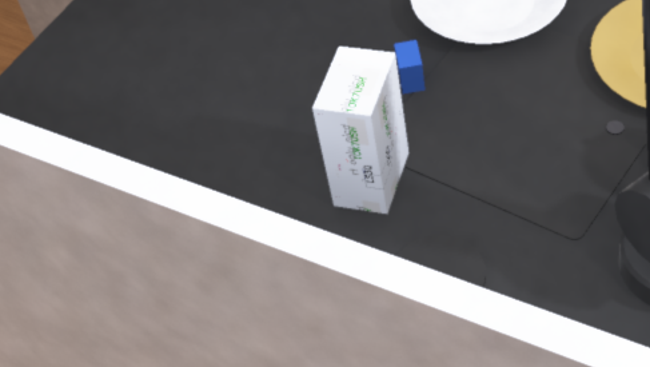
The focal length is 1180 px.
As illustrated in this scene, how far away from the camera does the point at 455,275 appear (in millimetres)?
1207

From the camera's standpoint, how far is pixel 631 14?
4.598 ft

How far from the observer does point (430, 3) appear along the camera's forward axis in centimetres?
146.7

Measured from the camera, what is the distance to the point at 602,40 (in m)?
1.377

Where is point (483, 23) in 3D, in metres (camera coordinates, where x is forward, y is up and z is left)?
(1.441, 0.196, -0.195)

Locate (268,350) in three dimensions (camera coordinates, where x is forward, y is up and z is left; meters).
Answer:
(0.732, -0.103, 0.034)

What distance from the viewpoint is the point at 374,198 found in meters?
1.259

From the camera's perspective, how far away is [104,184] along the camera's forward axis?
2.229 ft

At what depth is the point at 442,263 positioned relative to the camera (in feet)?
4.000

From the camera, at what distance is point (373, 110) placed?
116.2 cm

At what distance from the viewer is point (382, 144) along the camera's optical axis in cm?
121.4
